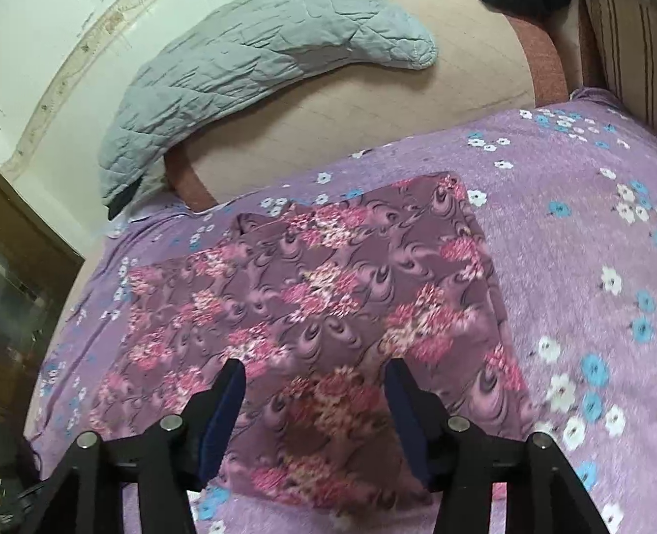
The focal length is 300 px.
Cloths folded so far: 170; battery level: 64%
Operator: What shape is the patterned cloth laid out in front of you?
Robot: Roughly rectangular
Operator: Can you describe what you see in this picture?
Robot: A mauve cloth with pink flowers lies on a purple floral sheet in front of my black gripper fingers, with a grey-green quilted item draped over beige padding behind it.
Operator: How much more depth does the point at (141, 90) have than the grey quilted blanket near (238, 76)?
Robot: about 3.0 inches
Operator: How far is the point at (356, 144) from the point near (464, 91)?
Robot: about 7.7 inches
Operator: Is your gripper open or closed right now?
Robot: My gripper is open.
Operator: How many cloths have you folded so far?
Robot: I have folded 170 cloths so far.
